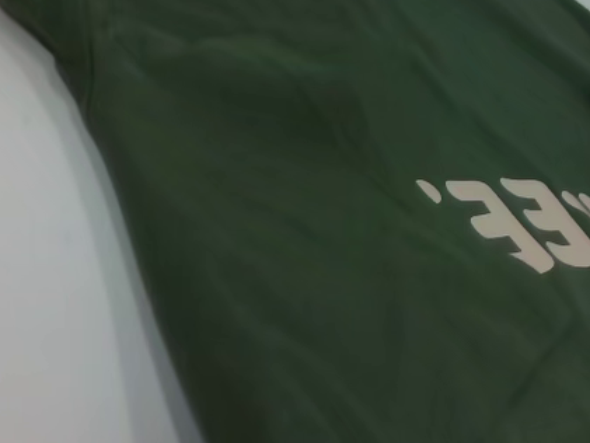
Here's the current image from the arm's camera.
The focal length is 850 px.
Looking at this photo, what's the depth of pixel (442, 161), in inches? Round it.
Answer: 15
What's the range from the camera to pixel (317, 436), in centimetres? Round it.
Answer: 23
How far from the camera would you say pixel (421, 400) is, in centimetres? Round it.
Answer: 26
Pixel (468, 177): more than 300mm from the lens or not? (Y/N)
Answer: Y.
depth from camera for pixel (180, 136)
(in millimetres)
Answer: 294
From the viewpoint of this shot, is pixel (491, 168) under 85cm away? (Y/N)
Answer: Y.
